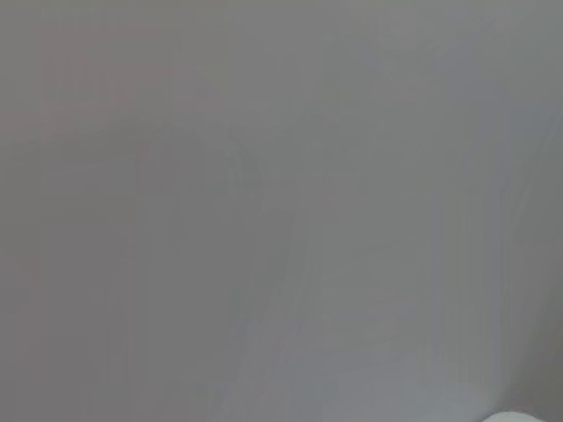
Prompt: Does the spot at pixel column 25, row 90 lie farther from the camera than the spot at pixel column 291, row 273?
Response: No

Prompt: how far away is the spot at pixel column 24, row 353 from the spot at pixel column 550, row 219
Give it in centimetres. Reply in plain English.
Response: roughly 51.5 cm

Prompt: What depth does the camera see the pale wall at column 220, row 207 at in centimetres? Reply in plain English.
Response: That's 48.3 cm.

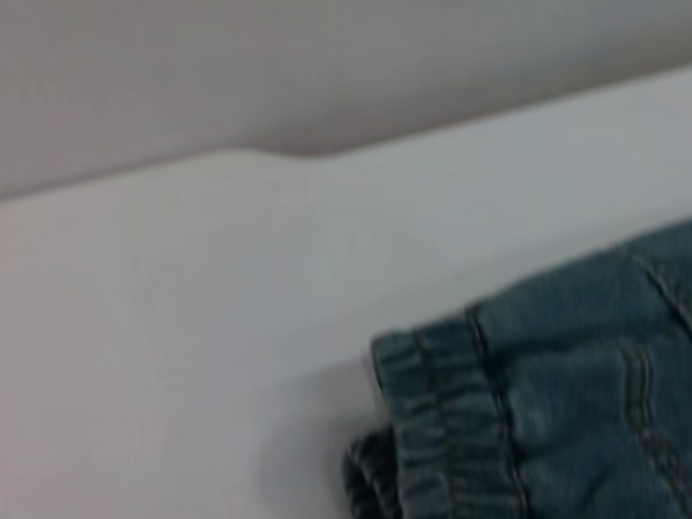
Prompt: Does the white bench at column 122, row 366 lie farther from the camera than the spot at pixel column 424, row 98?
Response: No

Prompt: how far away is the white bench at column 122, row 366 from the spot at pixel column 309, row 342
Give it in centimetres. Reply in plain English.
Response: roughly 8.5 cm

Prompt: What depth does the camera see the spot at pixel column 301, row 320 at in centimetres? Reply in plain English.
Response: That's 34.7 cm.

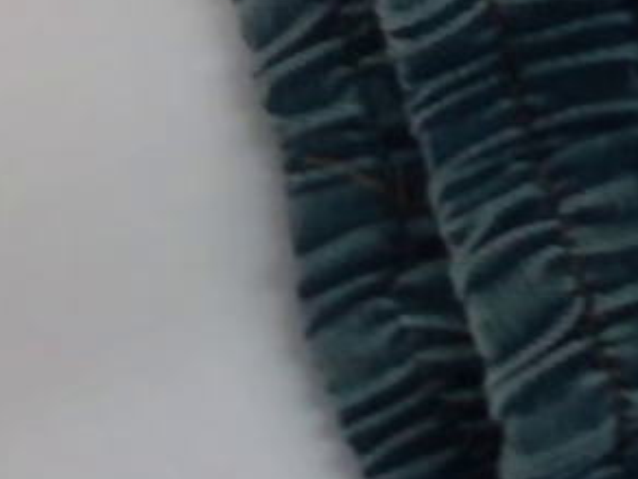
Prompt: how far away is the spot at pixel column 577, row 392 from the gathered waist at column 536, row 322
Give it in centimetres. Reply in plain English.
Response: roughly 1.3 cm

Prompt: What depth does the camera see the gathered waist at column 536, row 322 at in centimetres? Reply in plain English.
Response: That's 21.0 cm.

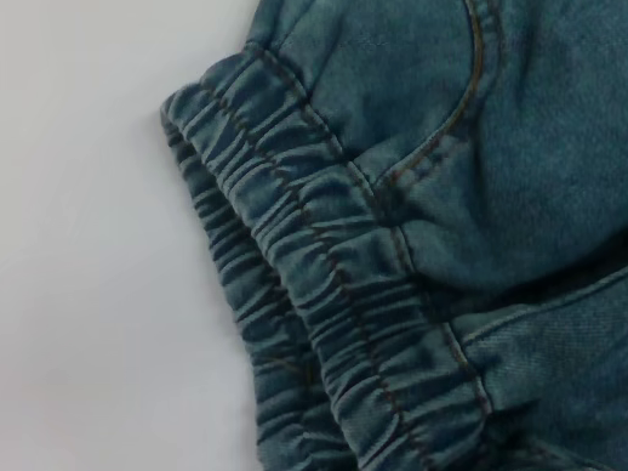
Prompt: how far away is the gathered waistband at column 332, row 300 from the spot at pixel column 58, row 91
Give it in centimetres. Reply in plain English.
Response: roughly 13.9 cm

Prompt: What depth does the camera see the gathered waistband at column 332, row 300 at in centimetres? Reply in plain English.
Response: That's 24.7 cm.

